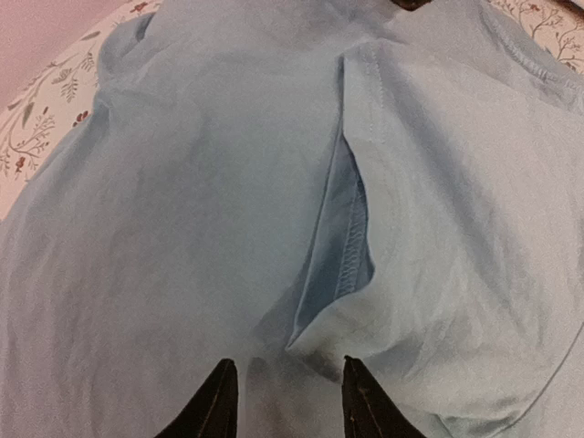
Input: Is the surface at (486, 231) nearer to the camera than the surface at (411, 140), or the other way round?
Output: the surface at (486, 231)
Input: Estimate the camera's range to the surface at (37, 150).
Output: approximately 18.6 cm
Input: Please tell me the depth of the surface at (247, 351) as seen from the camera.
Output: approximately 12.3 cm
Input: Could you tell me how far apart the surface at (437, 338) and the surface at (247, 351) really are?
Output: approximately 8.1 cm
